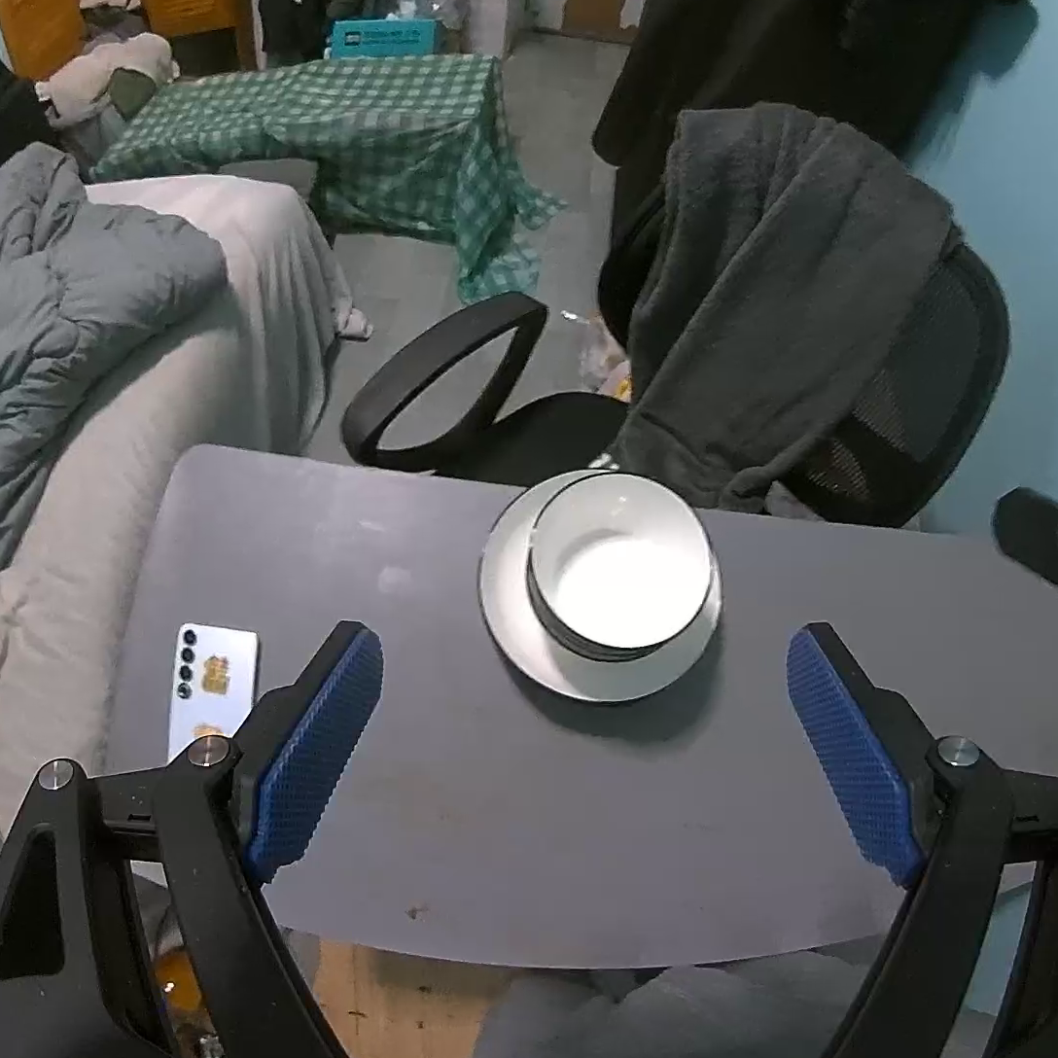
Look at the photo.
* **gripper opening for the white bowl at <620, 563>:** 0.109 metres
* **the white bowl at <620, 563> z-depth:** 0.348 metres
